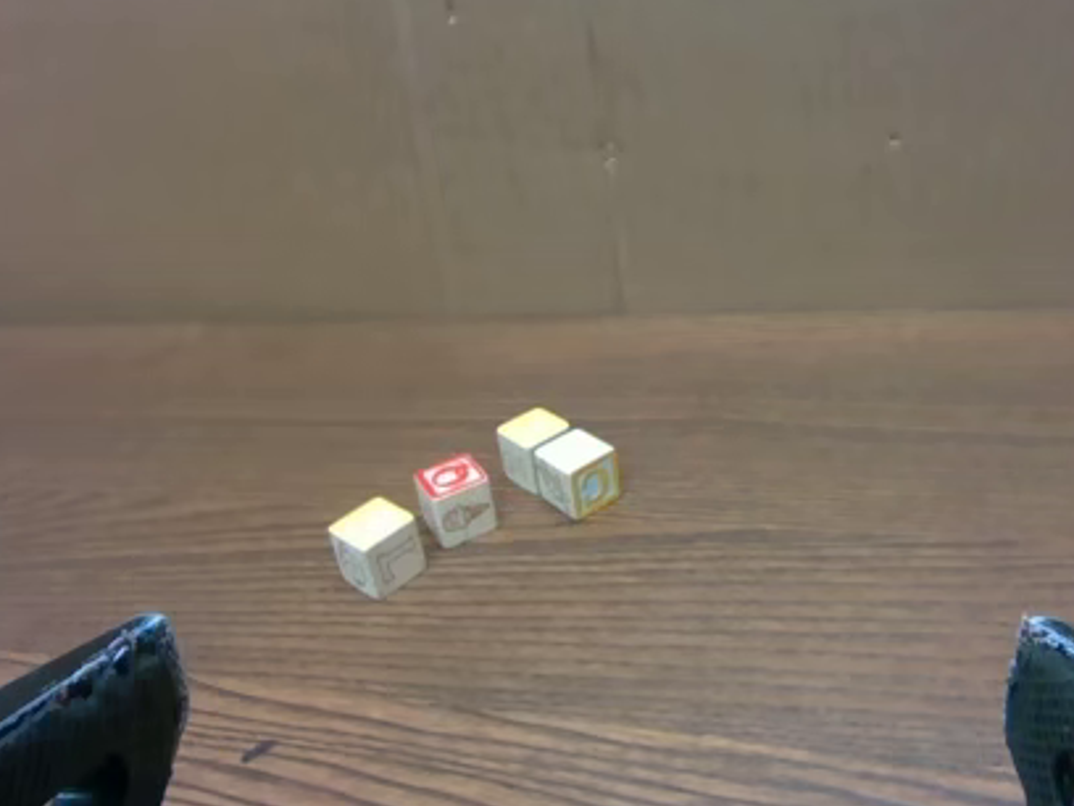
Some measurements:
**Question:** Assuming the camera doesn't move, which way should the neighbour block at <372, 536> be pushed sideways so it sits in the horizontal centre of the image?
**Answer:** Right.

**Question:** Does the neighbour block at <372, 536> measure less than 5 cm in width? Answer yes or no.
**Answer:** Yes.

